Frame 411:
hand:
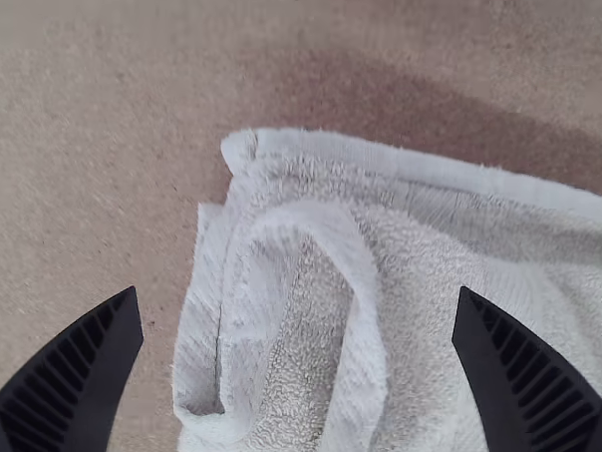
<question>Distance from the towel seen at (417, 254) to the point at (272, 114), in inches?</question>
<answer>2.9 inches.</answer>
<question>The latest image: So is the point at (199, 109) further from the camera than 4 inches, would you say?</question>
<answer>Yep.</answer>
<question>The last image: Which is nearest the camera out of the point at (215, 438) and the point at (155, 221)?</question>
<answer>The point at (215, 438).</answer>
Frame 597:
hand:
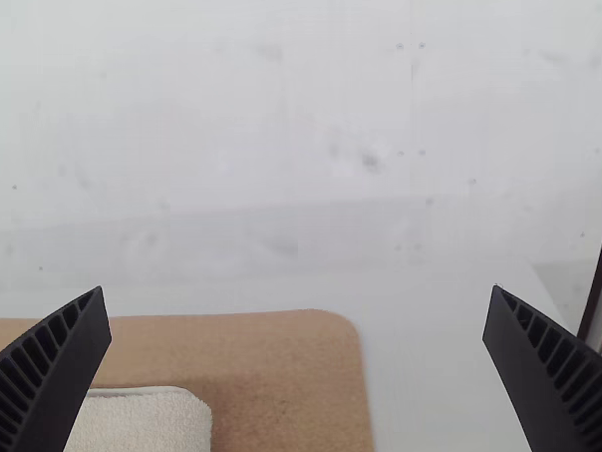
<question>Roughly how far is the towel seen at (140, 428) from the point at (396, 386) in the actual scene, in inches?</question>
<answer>7.2 inches.</answer>
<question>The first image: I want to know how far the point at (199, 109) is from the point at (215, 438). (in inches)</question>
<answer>4.7 inches.</answer>
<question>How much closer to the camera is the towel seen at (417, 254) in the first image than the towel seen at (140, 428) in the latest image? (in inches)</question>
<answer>5.2 inches.</answer>
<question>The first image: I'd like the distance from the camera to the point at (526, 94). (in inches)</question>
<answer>7.7 inches.</answer>
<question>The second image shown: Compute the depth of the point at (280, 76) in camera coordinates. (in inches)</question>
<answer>27.1 inches.</answer>
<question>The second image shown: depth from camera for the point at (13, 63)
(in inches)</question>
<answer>25.9 inches.</answer>
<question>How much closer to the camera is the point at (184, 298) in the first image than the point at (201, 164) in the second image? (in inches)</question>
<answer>21.7 inches.</answer>
